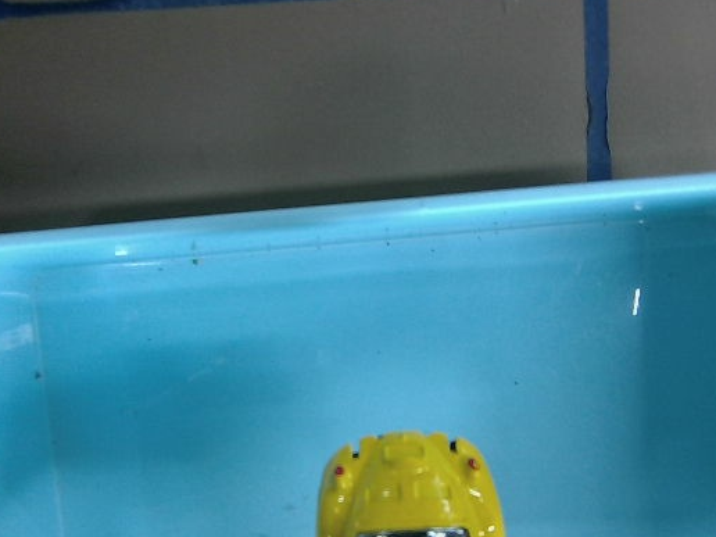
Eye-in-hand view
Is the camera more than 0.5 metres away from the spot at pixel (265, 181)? Nope.
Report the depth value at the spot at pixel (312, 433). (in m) Around 0.284 metres.
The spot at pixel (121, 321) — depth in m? Around 0.286 metres.
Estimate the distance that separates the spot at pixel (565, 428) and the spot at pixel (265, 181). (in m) Around 0.170 metres.
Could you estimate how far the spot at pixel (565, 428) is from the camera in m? Around 0.278 metres.
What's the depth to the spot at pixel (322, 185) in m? Around 0.282 metres.
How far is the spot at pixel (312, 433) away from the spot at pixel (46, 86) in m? Around 0.193 metres.
